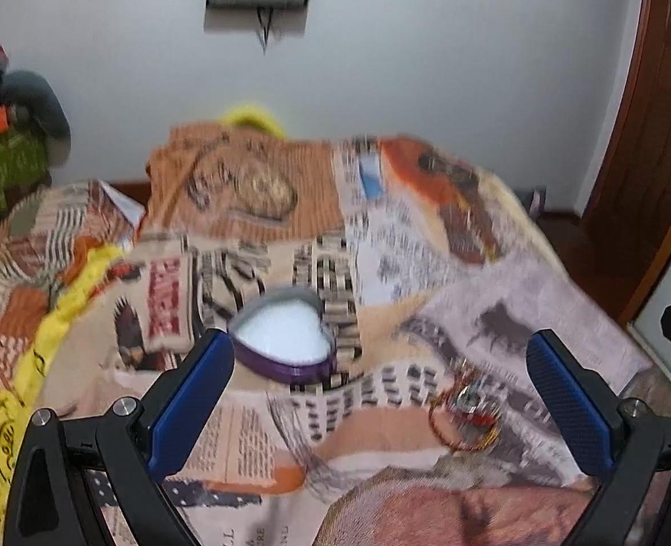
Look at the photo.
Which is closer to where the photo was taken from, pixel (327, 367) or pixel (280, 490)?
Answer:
pixel (280, 490)
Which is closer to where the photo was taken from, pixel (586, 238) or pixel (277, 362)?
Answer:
pixel (277, 362)
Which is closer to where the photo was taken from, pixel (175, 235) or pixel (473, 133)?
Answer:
pixel (175, 235)
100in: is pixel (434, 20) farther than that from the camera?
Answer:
No.
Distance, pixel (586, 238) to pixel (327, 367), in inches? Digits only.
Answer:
89.0
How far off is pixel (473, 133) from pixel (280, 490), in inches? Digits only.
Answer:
68.2
